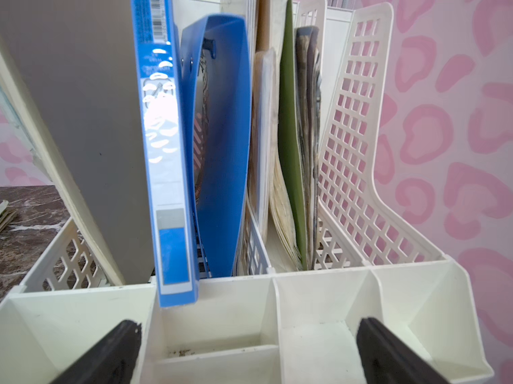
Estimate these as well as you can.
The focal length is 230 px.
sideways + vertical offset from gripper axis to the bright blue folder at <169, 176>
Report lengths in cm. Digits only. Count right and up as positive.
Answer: -3.9, +4.9
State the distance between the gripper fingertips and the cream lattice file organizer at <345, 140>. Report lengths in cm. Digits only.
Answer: 32.0
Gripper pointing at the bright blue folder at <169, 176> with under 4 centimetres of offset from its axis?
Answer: no
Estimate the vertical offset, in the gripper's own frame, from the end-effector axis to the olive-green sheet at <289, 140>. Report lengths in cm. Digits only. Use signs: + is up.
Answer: +4.7
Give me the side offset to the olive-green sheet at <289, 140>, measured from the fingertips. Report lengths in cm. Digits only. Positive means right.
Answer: +3.5
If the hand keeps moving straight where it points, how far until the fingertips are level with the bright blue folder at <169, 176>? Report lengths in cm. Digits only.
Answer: 4.4
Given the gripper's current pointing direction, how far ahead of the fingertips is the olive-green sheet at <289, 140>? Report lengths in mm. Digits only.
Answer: 128
